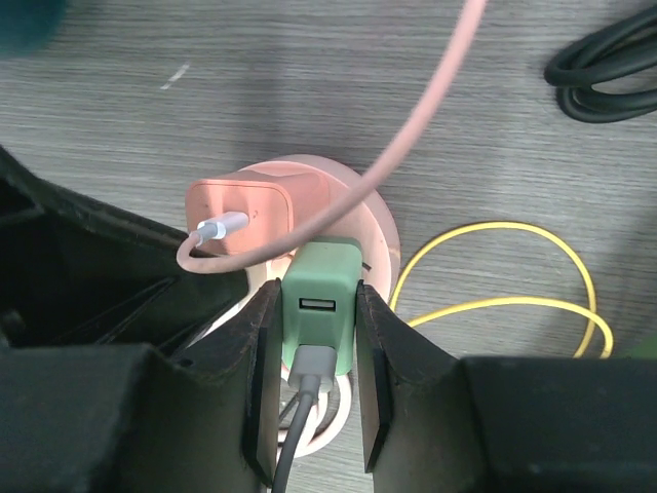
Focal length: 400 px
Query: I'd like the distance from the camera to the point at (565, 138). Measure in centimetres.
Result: 19.6 cm.
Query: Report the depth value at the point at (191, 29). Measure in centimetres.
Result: 22.2 cm.
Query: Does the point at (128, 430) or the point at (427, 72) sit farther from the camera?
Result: The point at (427, 72).
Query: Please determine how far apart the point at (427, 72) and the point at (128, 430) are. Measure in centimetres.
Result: 20.7 cm.
